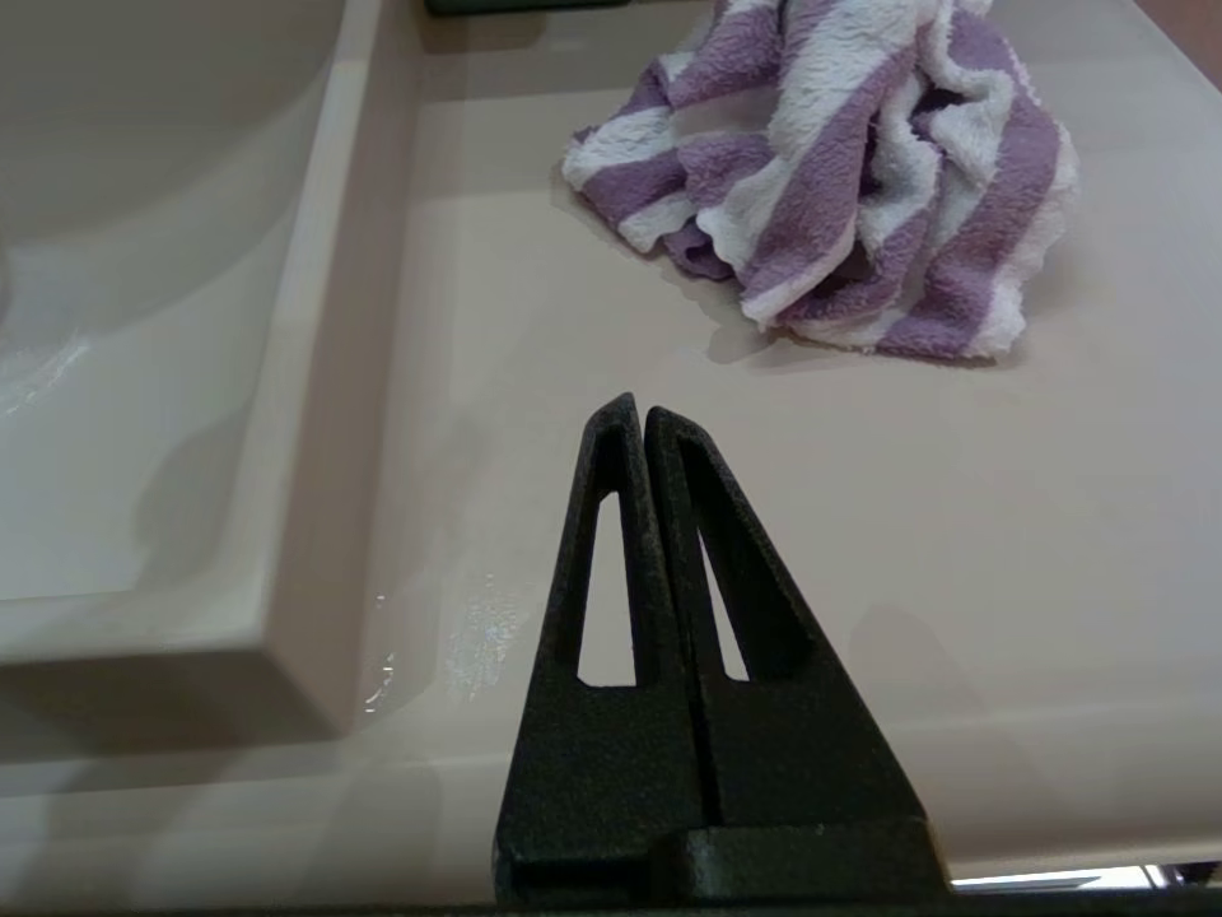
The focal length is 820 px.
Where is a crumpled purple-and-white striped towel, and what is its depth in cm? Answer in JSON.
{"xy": [854, 167], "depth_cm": 23.8}
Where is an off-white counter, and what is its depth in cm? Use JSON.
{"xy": [1109, 484], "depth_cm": 23.7}
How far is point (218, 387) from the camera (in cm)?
31.9
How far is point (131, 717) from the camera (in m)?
0.20
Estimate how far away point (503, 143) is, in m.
0.35
